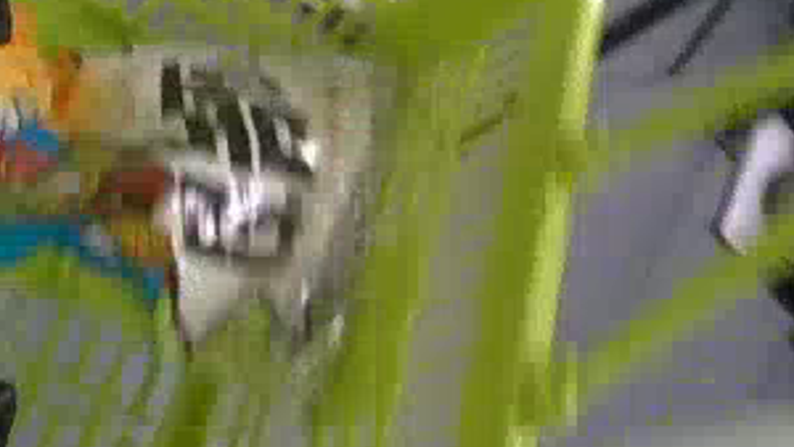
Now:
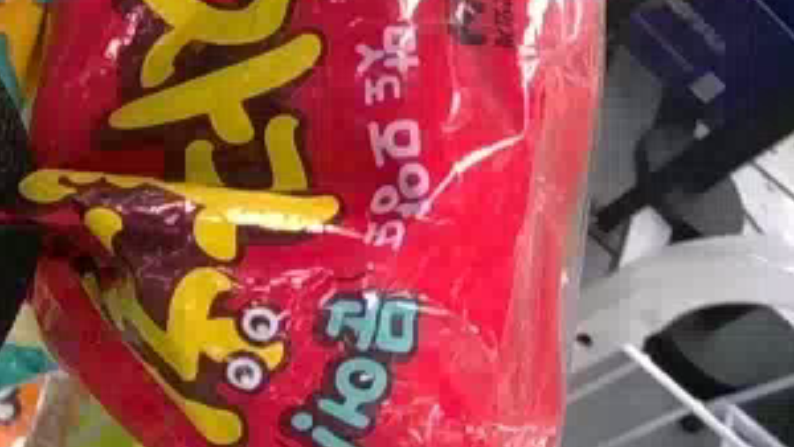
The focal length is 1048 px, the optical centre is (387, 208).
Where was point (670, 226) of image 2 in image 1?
out of view
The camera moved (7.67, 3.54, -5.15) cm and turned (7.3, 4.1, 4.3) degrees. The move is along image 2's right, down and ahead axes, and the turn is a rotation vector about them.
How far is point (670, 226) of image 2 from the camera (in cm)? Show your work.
In image 1: out of view, so can't triangulate
Depth by eye ≈ 229.7 cm
